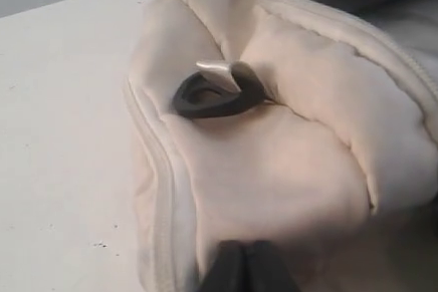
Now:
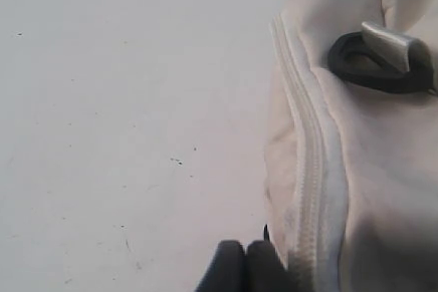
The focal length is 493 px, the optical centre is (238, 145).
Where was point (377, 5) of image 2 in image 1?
[210, 42]
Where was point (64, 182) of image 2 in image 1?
out of view
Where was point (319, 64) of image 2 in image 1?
[167, 111]
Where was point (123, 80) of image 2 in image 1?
[32, 185]
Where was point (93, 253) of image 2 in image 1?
out of view
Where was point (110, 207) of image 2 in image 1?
out of view
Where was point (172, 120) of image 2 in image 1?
[88, 207]
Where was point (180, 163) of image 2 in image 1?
[103, 245]
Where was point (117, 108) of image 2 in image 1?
[31, 215]
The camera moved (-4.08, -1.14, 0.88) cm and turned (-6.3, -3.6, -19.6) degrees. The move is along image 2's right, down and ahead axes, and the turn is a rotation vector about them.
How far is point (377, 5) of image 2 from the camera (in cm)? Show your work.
In image 1: (210, 42)
Lens distortion: small
With the camera's turn undone = (210, 42) rotated by (6.3, 3.6, 19.6) degrees = (287, -13)
Disparity in x = 287 − 377 = -90 px
Pixels from centre = 287 − 238 = 49 px
Depth = (focal length × move right − pixels from centre × move ahead) ÷ disparity = (493 × (-4.08) − 49 × 0.88) ÷ (-90) = (-2011.44 − 43.12) ÷ (-90) = -2054.56 ÷ (-90) = 22.8 cm
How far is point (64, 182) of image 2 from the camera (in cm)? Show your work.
In image 1: out of view, so can't triangulate
Depth ≈ 31.3 cm
